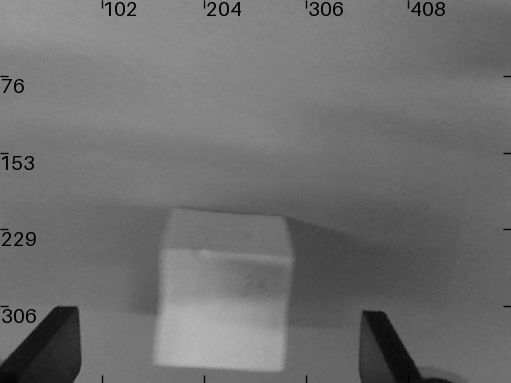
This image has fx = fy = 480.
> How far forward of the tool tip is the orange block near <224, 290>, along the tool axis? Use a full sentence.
In the gripper's forward direction, the gap from the tips to the orange block near <224, 290> measures 2.3 inches.
